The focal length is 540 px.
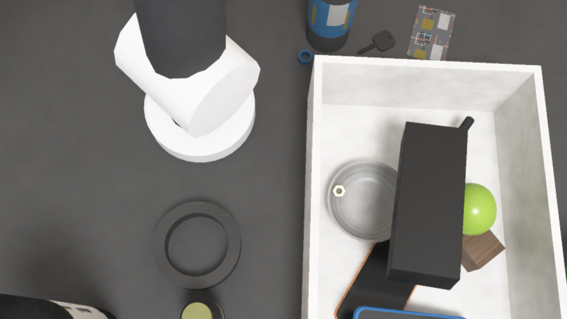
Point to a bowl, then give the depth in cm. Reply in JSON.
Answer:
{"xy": [364, 200], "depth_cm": 67.8}

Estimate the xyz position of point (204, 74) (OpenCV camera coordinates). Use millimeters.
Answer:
(-78, -84, 535)

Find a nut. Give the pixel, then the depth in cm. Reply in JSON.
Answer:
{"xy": [306, 53], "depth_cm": 74.5}

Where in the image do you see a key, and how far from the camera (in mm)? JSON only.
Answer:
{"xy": [380, 42], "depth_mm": 756}

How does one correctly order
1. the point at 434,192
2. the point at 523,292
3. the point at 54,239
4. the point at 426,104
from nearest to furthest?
1. the point at 434,192
2. the point at 523,292
3. the point at 54,239
4. the point at 426,104

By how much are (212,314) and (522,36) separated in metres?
0.571

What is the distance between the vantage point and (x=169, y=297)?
647 millimetres

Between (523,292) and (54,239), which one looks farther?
(54,239)

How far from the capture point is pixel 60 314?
46.4 centimetres

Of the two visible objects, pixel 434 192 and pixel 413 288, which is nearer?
pixel 434 192

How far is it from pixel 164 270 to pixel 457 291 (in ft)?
1.157

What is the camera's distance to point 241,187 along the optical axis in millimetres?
690

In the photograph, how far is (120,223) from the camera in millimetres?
673

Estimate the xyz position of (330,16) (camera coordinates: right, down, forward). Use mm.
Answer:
(58, -176, 666)

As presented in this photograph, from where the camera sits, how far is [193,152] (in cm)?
66.7

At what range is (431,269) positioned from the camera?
1.729 feet

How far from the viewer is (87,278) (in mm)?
651

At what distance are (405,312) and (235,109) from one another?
298 mm

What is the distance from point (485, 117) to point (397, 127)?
0.121 metres

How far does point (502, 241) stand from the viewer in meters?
0.674
